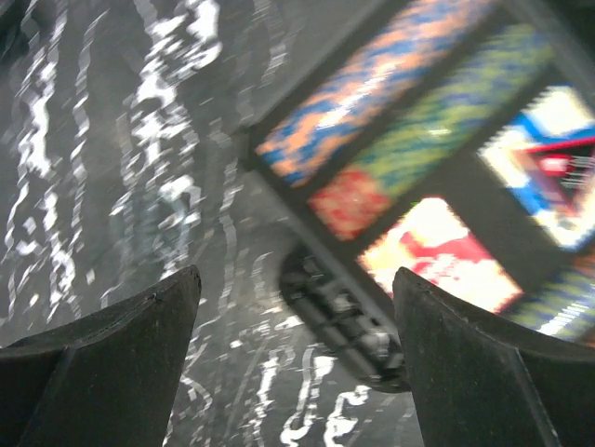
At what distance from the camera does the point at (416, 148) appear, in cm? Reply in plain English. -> Relative to the camera, the point at (416, 148) sits at a depth of 23.2 centimeters.
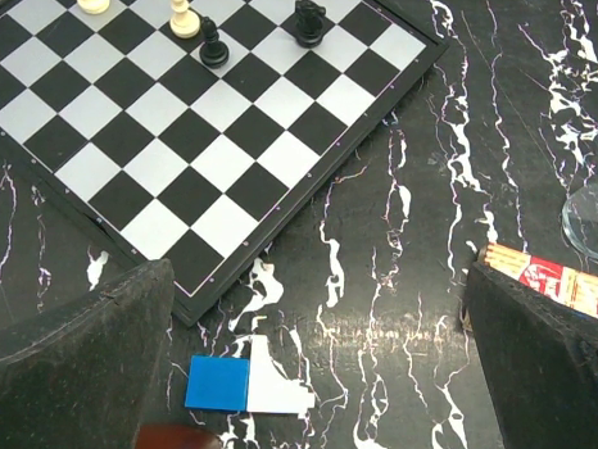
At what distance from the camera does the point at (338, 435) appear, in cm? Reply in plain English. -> Relative to the camera, the point at (338, 435) sits at a depth of 34.8 centimeters.
